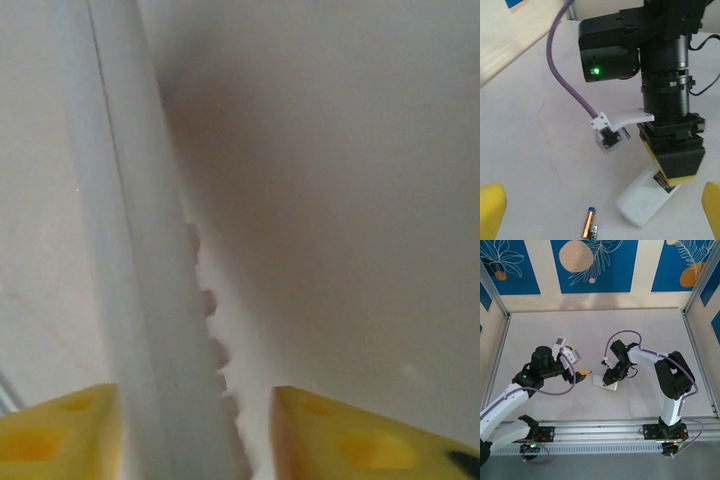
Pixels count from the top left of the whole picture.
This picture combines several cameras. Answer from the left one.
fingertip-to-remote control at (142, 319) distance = 3 cm
